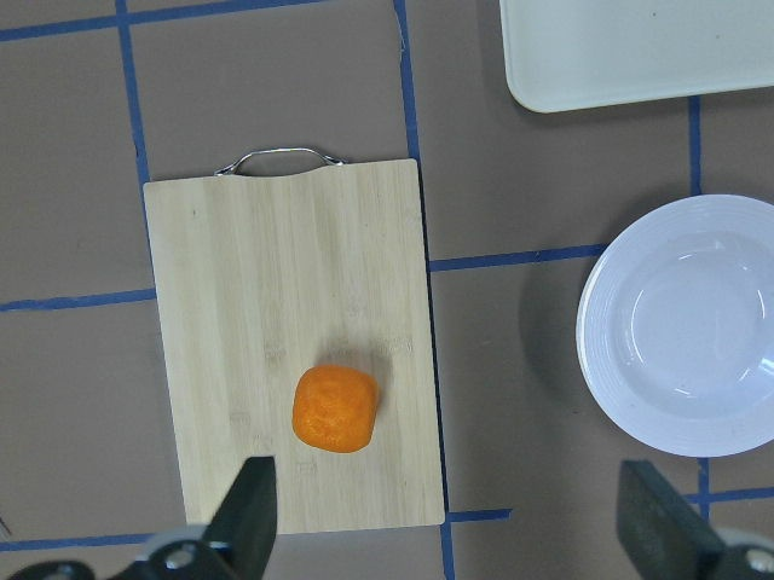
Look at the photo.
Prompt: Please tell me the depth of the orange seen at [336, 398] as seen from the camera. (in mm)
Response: 466mm

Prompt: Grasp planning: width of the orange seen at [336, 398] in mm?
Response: 70mm

